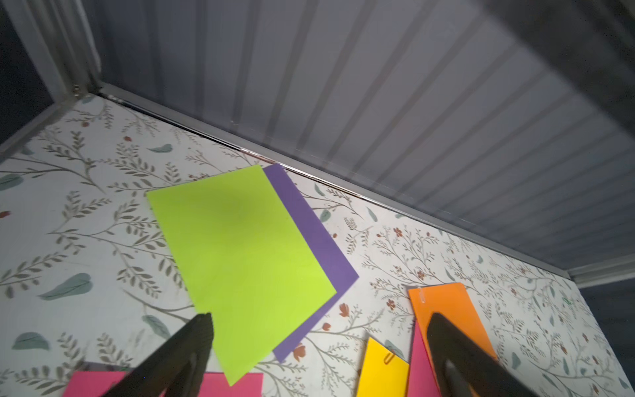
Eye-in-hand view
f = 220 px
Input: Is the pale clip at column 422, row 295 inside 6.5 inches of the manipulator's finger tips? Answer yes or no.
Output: no
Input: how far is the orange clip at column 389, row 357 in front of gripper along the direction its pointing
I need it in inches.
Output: approximately 4.2 inches
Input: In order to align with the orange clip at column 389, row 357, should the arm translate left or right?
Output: right
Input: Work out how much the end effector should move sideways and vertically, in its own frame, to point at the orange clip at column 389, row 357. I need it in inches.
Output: 3.7 inches to the right, then 8.4 inches down
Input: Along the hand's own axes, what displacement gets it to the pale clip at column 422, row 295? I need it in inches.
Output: 6.7 inches to the right, then 8.2 inches down, then 7.6 inches forward
